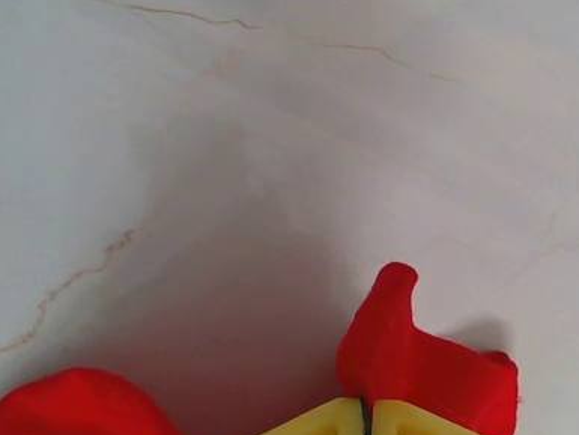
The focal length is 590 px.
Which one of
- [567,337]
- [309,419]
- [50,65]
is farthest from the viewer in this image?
[567,337]

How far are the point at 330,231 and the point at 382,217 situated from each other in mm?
18

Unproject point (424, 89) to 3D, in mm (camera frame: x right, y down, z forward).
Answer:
(43, -41, 185)

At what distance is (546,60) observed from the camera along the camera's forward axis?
0.19 metres

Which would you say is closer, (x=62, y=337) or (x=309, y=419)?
(x=309, y=419)

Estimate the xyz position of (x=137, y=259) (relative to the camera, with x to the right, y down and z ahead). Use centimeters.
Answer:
(-4.3, 1.2, 17.8)

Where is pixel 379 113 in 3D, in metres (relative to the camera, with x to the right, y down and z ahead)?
(0.029, -0.033, 0.184)

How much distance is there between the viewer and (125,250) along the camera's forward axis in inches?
6.96

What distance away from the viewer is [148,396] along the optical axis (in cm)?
17.7

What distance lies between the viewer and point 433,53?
0.605ft

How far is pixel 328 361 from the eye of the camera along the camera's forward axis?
0.19m

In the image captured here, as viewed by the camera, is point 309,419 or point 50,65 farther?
point 50,65

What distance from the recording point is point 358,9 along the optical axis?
7.07 inches

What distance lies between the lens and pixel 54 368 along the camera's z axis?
177mm

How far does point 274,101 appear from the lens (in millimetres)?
179

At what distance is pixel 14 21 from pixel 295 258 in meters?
0.10

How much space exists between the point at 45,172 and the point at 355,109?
3.57 inches

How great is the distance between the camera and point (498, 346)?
7.84 inches

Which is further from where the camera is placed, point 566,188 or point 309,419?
point 566,188

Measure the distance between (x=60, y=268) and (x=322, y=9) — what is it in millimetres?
107

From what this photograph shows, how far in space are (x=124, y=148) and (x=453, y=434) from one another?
0.422 ft

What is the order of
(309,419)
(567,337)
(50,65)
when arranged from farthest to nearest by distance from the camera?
1. (567,337)
2. (50,65)
3. (309,419)
